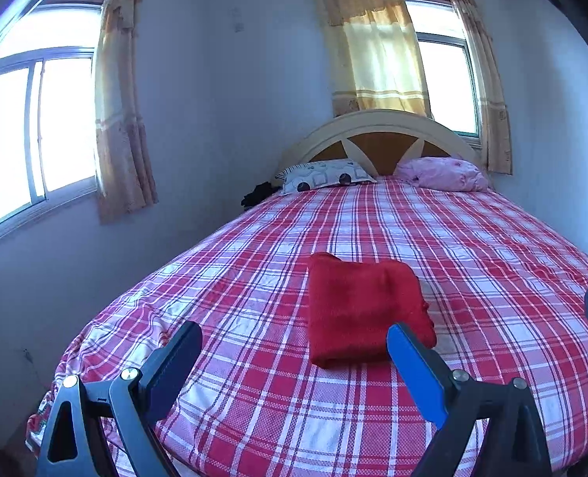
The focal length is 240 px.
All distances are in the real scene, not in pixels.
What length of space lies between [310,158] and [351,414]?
190.2 cm

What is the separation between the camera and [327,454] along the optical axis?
176 millimetres

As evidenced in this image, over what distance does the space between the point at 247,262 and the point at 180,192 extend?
4.083 ft

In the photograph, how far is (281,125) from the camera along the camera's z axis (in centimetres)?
189.7

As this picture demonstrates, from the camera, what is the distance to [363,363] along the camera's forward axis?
296 millimetres

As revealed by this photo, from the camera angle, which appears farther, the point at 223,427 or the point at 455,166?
the point at 455,166

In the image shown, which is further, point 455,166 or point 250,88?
point 250,88

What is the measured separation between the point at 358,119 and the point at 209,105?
1.27 meters

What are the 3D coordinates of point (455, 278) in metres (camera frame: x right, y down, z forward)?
(0.362, 0.084, 0.446)

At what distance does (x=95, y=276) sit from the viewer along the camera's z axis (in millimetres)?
993

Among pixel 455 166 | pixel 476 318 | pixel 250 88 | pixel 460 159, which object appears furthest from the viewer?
pixel 250 88

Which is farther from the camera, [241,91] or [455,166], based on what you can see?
[241,91]

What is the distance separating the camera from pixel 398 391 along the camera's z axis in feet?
0.78

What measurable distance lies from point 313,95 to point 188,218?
4.567ft

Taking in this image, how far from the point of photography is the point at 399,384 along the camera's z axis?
248 mm

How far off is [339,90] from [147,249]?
181.0 cm

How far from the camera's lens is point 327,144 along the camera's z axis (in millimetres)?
1822

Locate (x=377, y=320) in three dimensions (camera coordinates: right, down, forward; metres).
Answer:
(0.118, 0.114, 0.310)

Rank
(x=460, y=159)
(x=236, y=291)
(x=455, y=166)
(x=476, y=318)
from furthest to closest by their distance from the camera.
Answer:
1. (x=460, y=159)
2. (x=455, y=166)
3. (x=236, y=291)
4. (x=476, y=318)

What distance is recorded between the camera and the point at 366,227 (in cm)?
78.9

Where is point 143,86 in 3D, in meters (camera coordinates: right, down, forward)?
(-1.028, -1.080, 1.172)

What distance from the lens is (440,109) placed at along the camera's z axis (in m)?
1.48

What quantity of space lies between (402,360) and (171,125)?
6.226 ft
